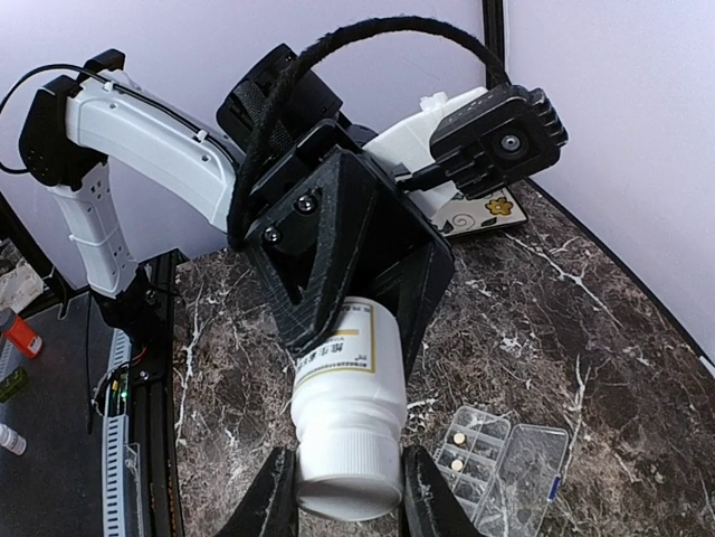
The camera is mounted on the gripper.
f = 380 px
The distance from the camera to pixel (99, 284) is 439mm.
Taking depth into account, pixel (99, 284) and pixel (79, 346) are 258mm apart.
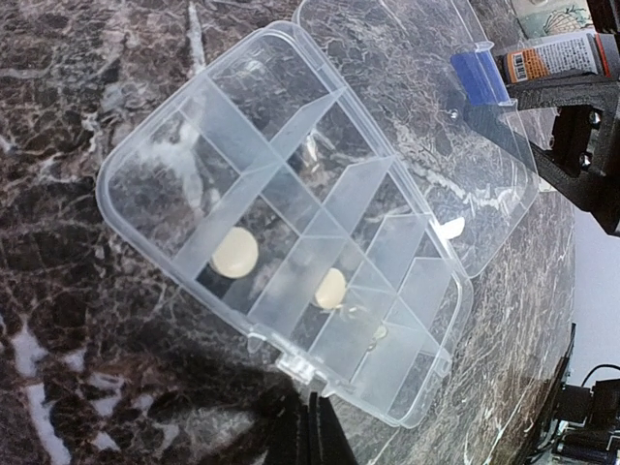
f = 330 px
The distance from the camera to pixel (257, 164) is 87mm.
Taking depth into account, pixel (257, 164) and pixel (302, 226) are 22mm apart.
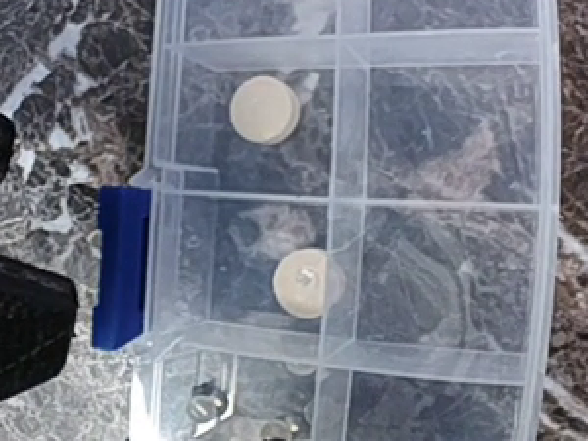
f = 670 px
The distance from the camera to pixel (489, 328) is 112mm.
Taking depth into account, pixel (212, 202) and pixel (549, 432) are 75mm apart.
